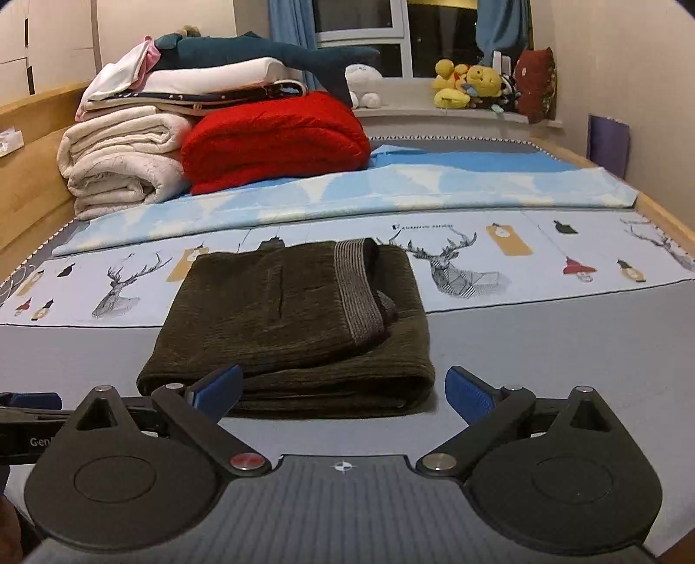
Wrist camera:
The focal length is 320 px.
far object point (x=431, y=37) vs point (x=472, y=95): point (x=431, y=37)
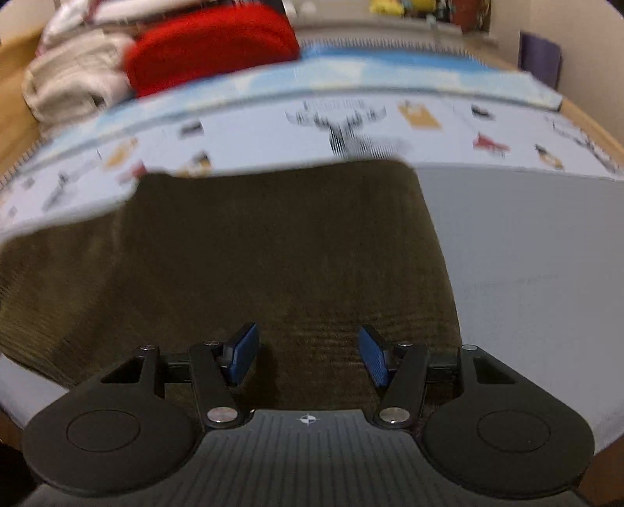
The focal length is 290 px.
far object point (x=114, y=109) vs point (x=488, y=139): point (x=114, y=109)
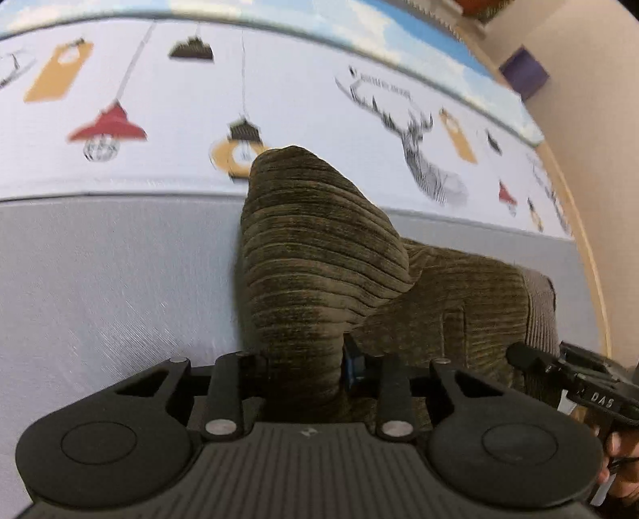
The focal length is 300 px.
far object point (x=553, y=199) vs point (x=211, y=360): point (x=553, y=199)
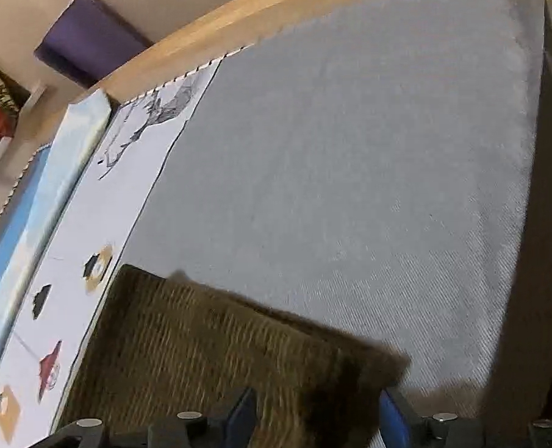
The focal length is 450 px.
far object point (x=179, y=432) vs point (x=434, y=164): point (x=434, y=164)
